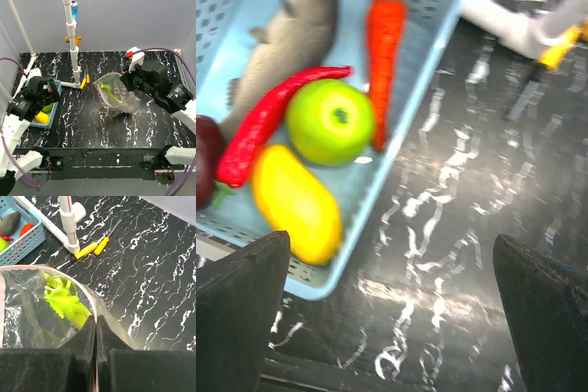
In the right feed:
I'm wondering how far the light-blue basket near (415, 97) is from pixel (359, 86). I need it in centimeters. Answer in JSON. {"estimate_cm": 9.1}
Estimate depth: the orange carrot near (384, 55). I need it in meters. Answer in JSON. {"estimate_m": 0.338}
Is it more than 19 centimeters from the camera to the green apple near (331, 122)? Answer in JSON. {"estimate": true}
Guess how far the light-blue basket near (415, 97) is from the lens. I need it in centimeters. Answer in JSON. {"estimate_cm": 29.3}
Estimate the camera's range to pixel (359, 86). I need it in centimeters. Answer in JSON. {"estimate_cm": 36.2}
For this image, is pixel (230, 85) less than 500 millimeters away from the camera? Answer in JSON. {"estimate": true}
